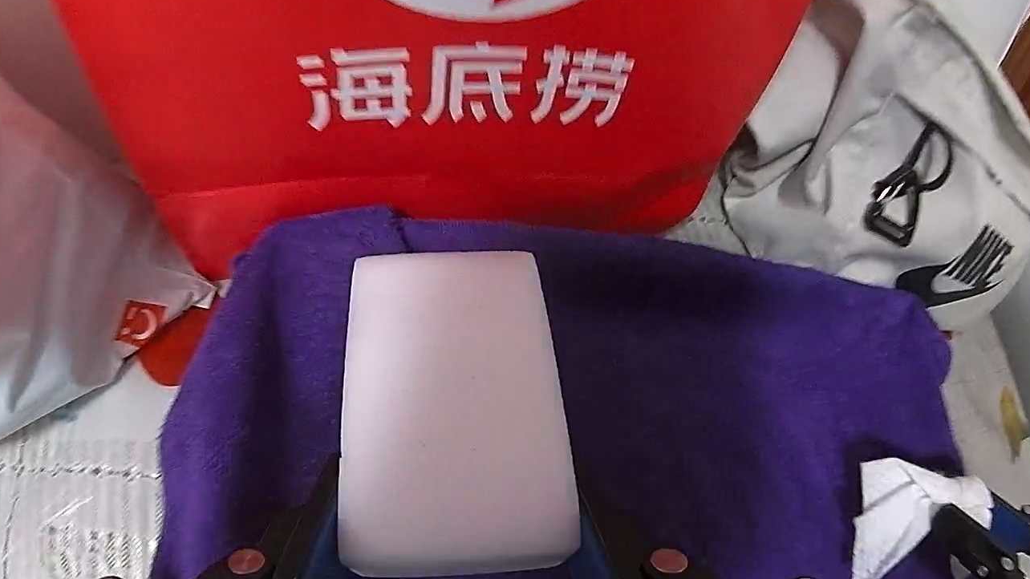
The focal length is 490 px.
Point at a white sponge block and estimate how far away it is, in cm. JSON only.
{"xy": [456, 477], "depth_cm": 9.7}
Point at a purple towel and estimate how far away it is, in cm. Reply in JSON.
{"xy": [728, 390], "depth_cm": 18.6}
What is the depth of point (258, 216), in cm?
16.2
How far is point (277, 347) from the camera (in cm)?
15.1
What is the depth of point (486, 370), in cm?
11.1
